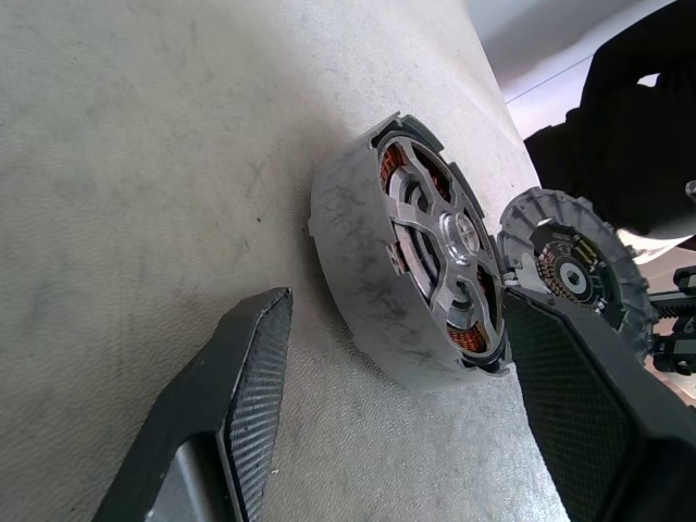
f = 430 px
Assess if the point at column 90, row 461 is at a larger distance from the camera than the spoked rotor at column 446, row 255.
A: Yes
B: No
B
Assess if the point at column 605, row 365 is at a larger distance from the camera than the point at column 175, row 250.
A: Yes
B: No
B
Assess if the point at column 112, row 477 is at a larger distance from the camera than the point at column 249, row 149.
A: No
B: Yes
A
